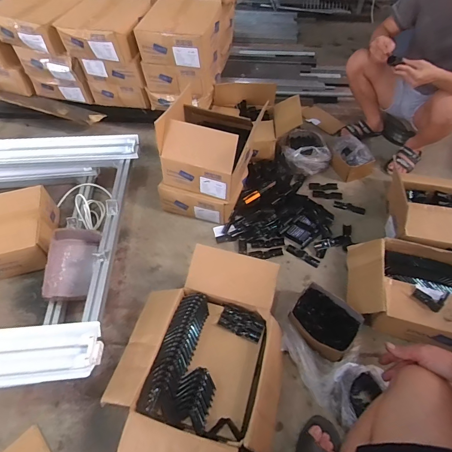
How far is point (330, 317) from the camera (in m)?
0.934
